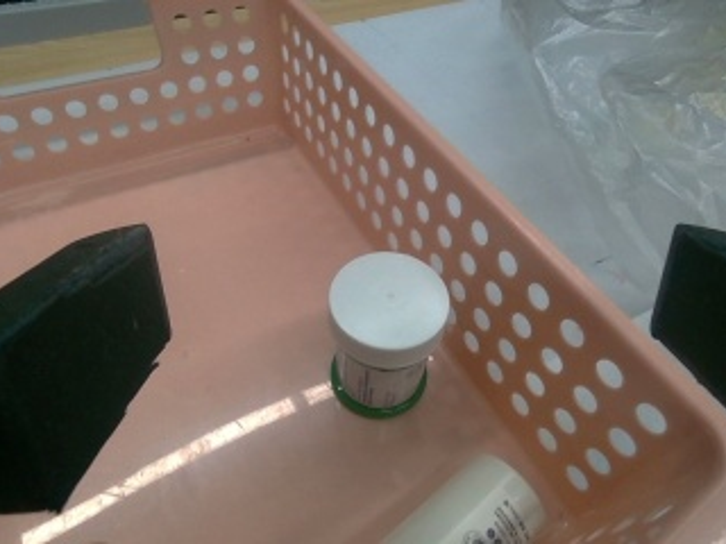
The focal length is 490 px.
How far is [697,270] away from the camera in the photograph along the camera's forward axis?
0.239 feet

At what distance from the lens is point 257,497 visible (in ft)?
0.57

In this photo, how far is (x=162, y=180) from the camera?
10.64 inches

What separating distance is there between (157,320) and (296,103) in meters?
0.22

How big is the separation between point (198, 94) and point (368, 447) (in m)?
0.20

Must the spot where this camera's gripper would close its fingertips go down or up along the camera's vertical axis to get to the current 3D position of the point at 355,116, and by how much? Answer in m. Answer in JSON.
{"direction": "up", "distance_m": 0.064}

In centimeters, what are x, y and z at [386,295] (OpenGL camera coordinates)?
(0.8, -0.8, -16.3)

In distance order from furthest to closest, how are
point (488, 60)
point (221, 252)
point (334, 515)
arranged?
point (488, 60)
point (221, 252)
point (334, 515)

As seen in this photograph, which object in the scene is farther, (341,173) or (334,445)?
(341,173)

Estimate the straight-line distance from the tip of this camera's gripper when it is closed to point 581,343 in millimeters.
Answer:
67

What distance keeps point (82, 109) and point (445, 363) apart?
0.21 meters

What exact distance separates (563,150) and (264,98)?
0.18 m

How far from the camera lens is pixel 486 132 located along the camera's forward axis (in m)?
0.32

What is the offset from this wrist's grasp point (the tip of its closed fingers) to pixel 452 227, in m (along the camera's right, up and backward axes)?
(0.023, 0.012, -0.071)

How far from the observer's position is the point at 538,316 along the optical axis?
5.98 inches

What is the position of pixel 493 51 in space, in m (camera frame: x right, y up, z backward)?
(0.103, 0.174, -0.382)

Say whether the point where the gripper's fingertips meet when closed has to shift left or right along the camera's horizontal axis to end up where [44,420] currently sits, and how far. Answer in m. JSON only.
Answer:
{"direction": "left", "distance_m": 0.047}

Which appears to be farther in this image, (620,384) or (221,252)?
(221,252)

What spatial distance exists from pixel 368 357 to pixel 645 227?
0.638ft

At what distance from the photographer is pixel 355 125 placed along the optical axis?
22.2 centimetres

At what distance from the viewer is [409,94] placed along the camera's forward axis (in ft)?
1.11

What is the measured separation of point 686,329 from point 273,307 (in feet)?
0.57

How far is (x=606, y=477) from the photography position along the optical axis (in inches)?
5.78

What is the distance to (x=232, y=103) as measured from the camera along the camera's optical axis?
0.28 m

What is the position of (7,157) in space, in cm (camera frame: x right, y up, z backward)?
(-17.4, 5.6, -24.9)

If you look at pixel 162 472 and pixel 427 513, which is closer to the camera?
pixel 427 513

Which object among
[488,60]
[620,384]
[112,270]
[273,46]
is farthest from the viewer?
[488,60]
